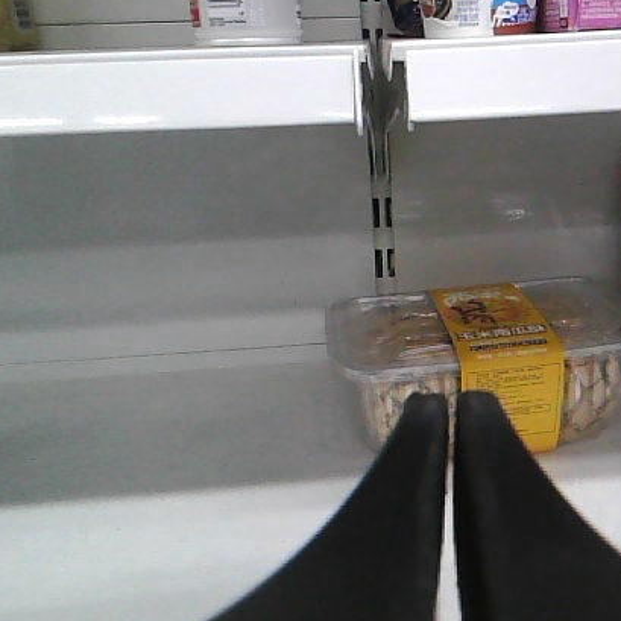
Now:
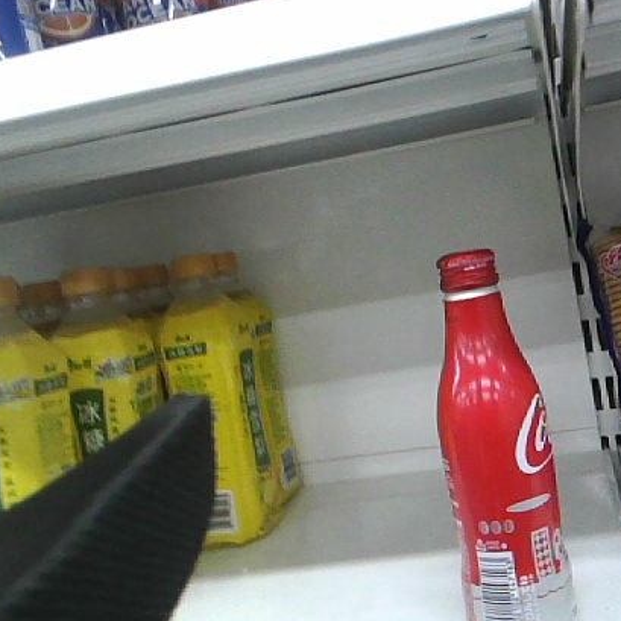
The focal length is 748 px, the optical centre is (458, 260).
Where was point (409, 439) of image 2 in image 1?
[163, 8]
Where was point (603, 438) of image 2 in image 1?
[366, 27]
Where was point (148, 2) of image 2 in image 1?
out of view
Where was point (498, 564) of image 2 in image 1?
out of view
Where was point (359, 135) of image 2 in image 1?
out of view
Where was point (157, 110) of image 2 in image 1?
out of view
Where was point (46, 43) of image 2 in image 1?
out of view
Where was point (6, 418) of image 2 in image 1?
out of view
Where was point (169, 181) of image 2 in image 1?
out of view
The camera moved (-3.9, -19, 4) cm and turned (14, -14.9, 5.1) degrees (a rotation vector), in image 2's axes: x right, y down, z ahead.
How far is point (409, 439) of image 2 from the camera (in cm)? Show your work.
Match in image 1: (163, 8)
Lens distortion: small
Without the rotation = (163, 8) rotated by (-14, 14.9, -5.1) degrees = (369, 226)
Shift in y = 226 - 439 = -213 px
Pixels from centre = 226 - 260 = -34 px
Depth = (focal length × move down - pixels from centre × move ahead) / shift = (748 × (-19) - (-34) × 4) / (-213) = (-14212 - (-136)) / (-213) = -14076 / (-213) = 66.1 cm
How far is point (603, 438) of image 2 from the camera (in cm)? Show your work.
Match in image 1: (366, 27)
Lens distortion: small
Without the rotation = (366, 27) rotated by (-14, 14.9, -5.1) degrees = (551, 218)
Shift in y = 218 - 438 = -220 px
Pixels from centre = 218 - 260 = -42 px
Depth = (focal length × move down - pixels from centre × move ahead) / shift = (748 × (-19) - (-42) × 4) / (-220) = (-14212 - (-168)) / (-220) = -14044 / (-220) = 63.8 cm
